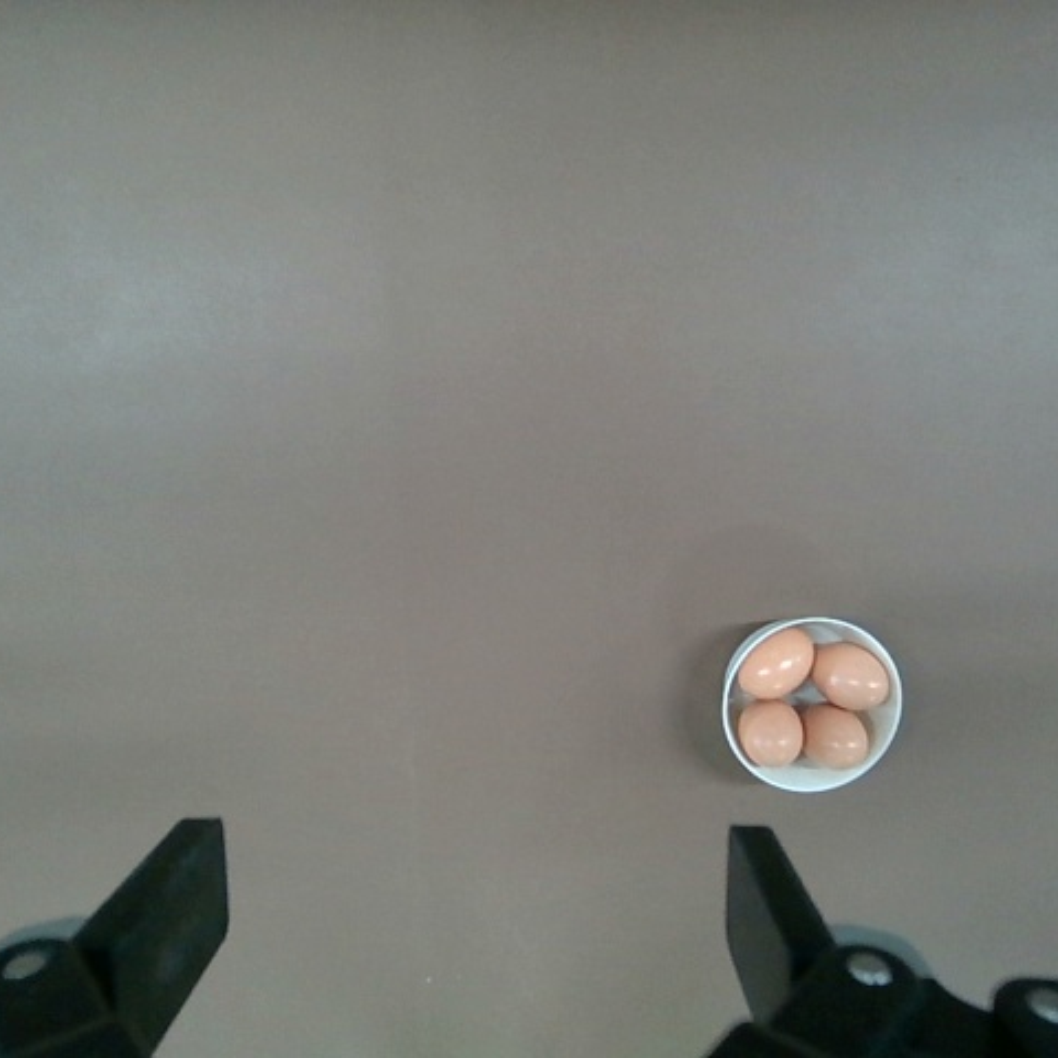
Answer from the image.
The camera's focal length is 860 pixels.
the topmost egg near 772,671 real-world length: 55 mm.
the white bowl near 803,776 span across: 121 mm.
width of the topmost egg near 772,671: 36 mm.
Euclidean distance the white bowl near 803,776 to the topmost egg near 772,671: 85 mm.
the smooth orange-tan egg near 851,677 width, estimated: 48 mm.
